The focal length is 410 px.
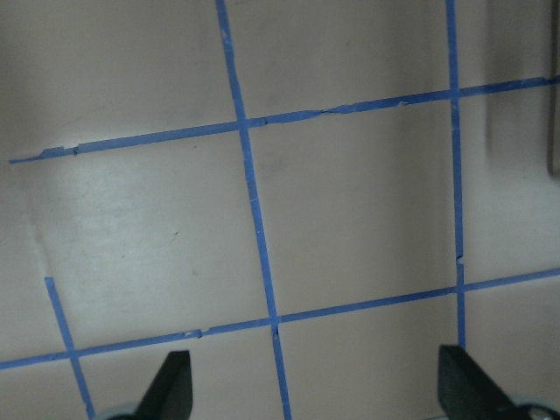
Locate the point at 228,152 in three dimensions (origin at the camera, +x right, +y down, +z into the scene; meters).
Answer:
(-0.058, -0.063, 0.448)

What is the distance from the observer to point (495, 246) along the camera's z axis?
0.50 meters

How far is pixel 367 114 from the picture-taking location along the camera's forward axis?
45.0 cm

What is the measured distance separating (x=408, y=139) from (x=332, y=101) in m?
0.10

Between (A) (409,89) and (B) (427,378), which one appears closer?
(A) (409,89)

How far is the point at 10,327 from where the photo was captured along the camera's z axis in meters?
0.47

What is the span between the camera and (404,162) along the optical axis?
0.47 m

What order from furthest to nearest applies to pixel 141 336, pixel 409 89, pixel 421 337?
pixel 421 337 → pixel 141 336 → pixel 409 89

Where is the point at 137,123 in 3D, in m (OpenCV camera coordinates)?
(-0.153, -0.092, 0.432)

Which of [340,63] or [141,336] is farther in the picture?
[141,336]

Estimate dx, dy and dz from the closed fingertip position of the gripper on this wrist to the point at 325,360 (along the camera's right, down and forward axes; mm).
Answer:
(45, 136, 363)

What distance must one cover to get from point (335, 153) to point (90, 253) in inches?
11.79

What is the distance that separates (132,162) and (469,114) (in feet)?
1.24

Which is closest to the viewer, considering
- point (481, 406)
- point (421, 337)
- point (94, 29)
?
point (481, 406)

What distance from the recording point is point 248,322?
0.50m

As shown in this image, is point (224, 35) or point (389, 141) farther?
point (389, 141)

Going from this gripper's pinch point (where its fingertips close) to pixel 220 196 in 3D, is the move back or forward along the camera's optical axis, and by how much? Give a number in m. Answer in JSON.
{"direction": "forward", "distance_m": 0.299}

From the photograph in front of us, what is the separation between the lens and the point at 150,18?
408 millimetres

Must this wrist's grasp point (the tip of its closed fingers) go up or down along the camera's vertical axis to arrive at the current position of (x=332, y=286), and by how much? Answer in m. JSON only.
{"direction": "down", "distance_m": 0.036}

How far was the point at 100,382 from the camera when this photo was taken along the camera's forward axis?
0.50 m

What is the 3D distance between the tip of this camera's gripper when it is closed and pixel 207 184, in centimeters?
32.1

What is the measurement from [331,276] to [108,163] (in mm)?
285

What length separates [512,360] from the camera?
54.7 cm

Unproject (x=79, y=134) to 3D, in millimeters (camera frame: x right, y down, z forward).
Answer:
(-214, -80, 429)

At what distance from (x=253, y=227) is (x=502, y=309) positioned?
342mm

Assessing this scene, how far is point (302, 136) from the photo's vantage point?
0.45m

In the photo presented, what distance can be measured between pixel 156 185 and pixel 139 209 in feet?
0.11
